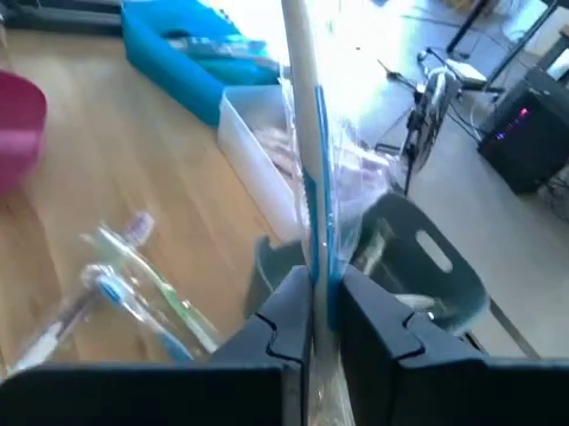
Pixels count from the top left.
**Tell me the distance from the viewpoint to the blue toothbrush @ (308, 154). In feet, please. Answer in JSON.**
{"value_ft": 0.3}

**I need to know which is nearer the camera, point (522, 52) or point (516, 236). Answer in JSON.**
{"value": "point (516, 236)"}

**If you measured from the camera, how much farther would point (356, 160) be than point (363, 349), in feet? Answer in JSON.**
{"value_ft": 1.2}

